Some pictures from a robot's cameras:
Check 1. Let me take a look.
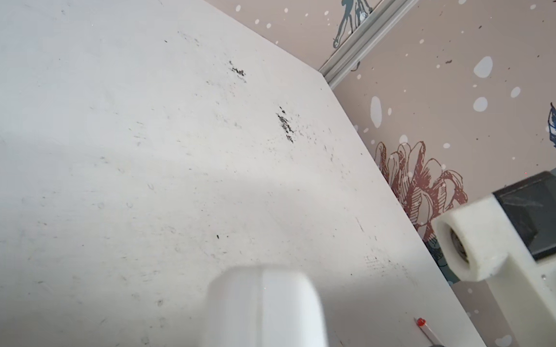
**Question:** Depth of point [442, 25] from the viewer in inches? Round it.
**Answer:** As far as I can tell, point [442, 25] is 27 in from the camera.

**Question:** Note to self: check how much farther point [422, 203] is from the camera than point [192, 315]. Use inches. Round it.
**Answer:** In this image, point [422, 203] is behind point [192, 315] by roughly 19 in.

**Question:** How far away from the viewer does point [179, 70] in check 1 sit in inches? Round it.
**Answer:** The estimated depth of point [179, 70] in check 1 from the camera is 14 in.

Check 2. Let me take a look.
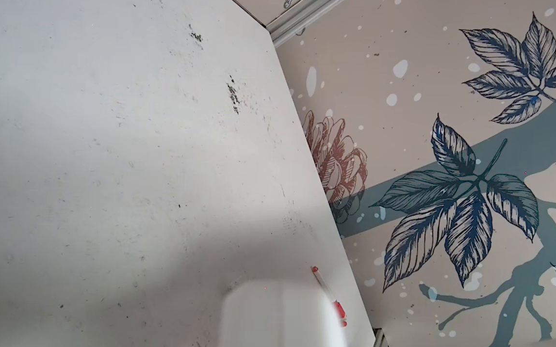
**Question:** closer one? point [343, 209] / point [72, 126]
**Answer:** Comparing how far point [343, 209] and point [72, 126] are from the camera, the nearer is point [72, 126].

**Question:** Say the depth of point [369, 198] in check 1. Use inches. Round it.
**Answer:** Along the camera's viewing axis, point [369, 198] in check 1 is 21 in out.

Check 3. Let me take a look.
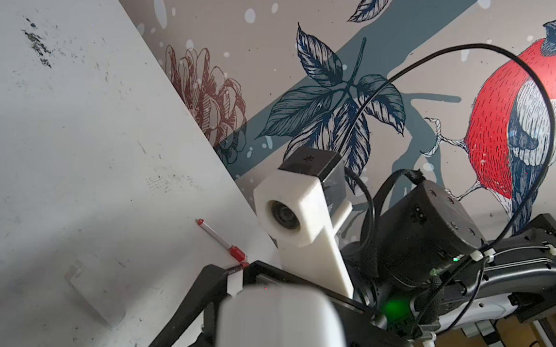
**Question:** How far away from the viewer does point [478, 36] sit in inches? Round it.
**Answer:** From the viewpoint of this photo, point [478, 36] is 24 in away.

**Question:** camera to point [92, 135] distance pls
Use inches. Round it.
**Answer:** The estimated depth of point [92, 135] from the camera is 16 in.

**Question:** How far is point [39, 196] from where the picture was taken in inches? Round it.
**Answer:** The scene depth at point [39, 196] is 12 in.

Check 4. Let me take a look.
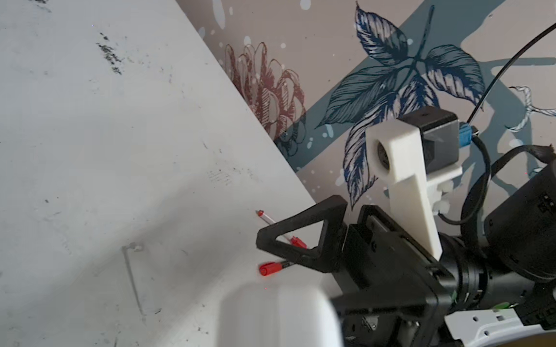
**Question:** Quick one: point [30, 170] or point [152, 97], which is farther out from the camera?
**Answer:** Of point [152, 97] and point [30, 170], the one farther from the camera is point [152, 97].

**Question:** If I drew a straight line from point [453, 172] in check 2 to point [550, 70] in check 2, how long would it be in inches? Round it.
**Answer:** The straight-line distance between point [453, 172] in check 2 and point [550, 70] in check 2 is 9 in.

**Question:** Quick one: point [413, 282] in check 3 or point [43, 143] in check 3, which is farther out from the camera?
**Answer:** Given point [43, 143] in check 3 and point [413, 282] in check 3, the farther one from the lens is point [43, 143] in check 3.

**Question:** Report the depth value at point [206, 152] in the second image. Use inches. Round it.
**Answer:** Seen from the camera, point [206, 152] in the second image lies at a depth of 16 in.

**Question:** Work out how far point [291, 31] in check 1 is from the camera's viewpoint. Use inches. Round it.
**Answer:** Looking through the camera, point [291, 31] in check 1 is about 27 in away.

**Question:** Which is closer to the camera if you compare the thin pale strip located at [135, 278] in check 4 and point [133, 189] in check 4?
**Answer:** Out of the thin pale strip located at [135, 278] in check 4 and point [133, 189] in check 4, closest to the camera is the thin pale strip located at [135, 278] in check 4.

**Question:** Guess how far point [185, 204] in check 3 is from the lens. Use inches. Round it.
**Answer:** The camera sees point [185, 204] in check 3 at a depth of 20 in.

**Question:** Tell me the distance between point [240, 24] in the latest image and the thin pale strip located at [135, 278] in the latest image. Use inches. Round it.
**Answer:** The estimated distance from the thin pale strip located at [135, 278] in the latest image to point [240, 24] in the latest image is 23 in.

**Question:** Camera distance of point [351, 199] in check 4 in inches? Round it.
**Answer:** Point [351, 199] in check 4 sits 29 in from the camera.

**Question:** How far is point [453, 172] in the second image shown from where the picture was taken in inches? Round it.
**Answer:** The camera is separated from point [453, 172] in the second image shown by 27 in.

